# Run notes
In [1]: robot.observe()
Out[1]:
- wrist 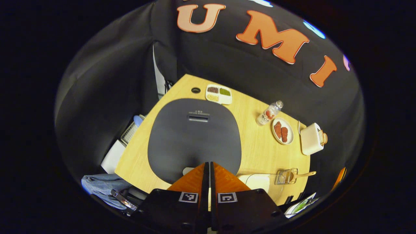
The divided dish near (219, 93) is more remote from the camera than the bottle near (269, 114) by 16.5 centimetres.
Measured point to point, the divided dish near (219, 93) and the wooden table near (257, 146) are 41.2 centimetres apart.
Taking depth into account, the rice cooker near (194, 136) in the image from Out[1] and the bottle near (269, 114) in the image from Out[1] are 41.9 centimetres apart.
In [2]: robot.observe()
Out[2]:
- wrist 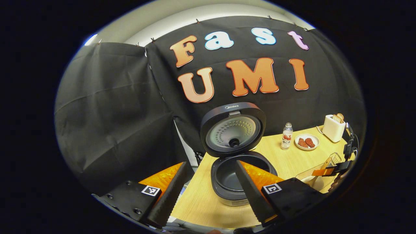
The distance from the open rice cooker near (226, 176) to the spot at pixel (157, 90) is 104.4 centimetres.
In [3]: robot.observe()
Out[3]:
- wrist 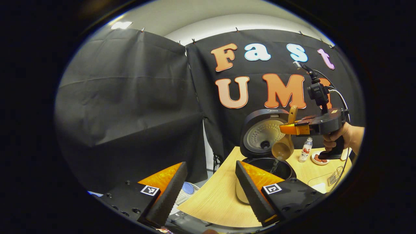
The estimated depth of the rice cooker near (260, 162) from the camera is 42.1 centimetres.
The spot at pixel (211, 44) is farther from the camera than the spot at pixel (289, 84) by 30.0 centimetres.
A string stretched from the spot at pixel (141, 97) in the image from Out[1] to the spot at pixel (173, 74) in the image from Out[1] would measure 44.5 centimetres.
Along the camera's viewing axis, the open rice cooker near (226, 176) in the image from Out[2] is 42.7 centimetres out.
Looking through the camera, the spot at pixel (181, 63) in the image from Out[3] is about 96.4 centimetres away.
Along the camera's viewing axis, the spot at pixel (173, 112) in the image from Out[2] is 108.3 centimetres out.
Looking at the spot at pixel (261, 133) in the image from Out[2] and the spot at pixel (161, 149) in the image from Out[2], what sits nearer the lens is the spot at pixel (261, 133) in the image from Out[2].
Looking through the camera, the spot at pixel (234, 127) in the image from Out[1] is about 27.3 centimetres away.
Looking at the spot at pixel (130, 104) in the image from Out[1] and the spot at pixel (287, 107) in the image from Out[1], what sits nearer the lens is the spot at pixel (287, 107) in the image from Out[1].
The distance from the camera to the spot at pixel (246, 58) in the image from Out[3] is 75.8 centimetres.
